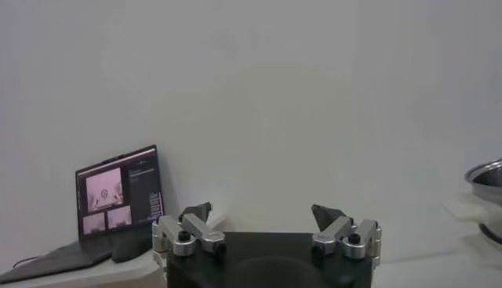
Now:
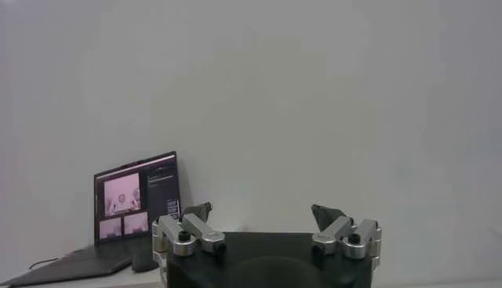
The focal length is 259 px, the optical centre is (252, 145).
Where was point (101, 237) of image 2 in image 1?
[85, 232]
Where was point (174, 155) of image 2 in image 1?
[155, 148]
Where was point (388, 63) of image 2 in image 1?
[359, 51]
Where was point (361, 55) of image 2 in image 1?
[333, 44]
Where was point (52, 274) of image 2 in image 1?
[34, 270]
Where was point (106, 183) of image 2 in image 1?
[88, 179]
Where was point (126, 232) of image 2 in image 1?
[110, 226]
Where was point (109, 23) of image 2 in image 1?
[83, 16]
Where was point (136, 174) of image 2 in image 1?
[118, 169]
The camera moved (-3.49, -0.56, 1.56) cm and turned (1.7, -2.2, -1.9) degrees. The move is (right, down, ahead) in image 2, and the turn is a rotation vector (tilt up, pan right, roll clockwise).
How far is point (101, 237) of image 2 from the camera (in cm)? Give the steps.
Same point in image 1: (85, 232)
Lens distortion: small
With the camera's turn undone = (85, 232) rotated by (-1.7, 2.2, 1.9) degrees = (94, 233)
Shift in x = 94 - 101 = -7 px, too small to triangulate
Depth by eye ≈ 91.8 cm
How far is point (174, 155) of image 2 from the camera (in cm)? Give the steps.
Same point in image 1: (155, 148)
Lens distortion: small
With the camera's turn undone = (155, 148) rotated by (-1.7, 2.2, 1.9) degrees = (166, 153)
Shift in x = 166 - 174 = -8 px, too small to triangulate
Depth by eye ≈ 84.2 cm
